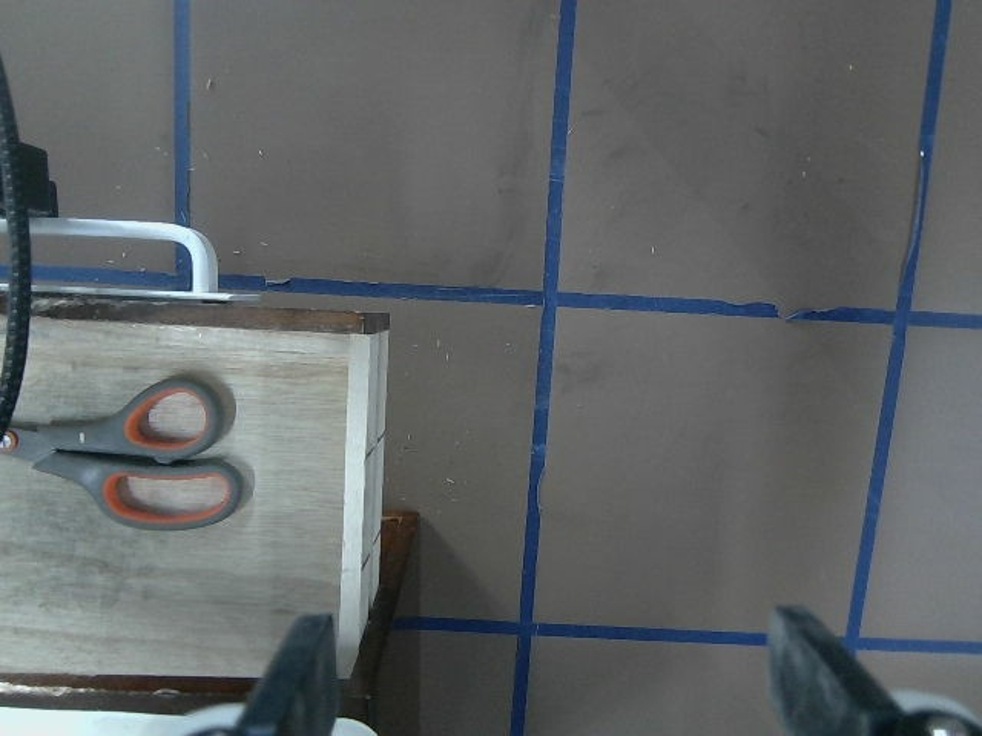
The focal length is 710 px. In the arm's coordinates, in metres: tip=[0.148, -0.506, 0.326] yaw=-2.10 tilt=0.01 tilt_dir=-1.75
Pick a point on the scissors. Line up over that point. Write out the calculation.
Scissors: at (120, 459)
Going straight down, the gripper lands at: (511, 407)
Error right in the image ≈ -0.200 m
Error up in the image ≈ -0.002 m
Image right, in the arm's axes = (cos(yaw), sin(yaw)) = (cos(-2.10), sin(-2.10)) = (-0.505, -0.863)
Image up, in the arm's axes = (-sin(yaw), cos(yaw)) = (0.863, -0.505)
Move = error right × image right + error up × image up = -0.200 × (-0.505, -0.863) + (-0.002) × (0.863, -0.505) = (0.099, 0.174) m
Target = tip + move = (0.148, -0.506) + (0.099, 0.174) = (0.247, -0.332) m
Length of the move = √(0.099² + 0.174²) = 0.200 m
Lined up before the move (within 0.02 m)? 0.200 ≥ 0.02, so no
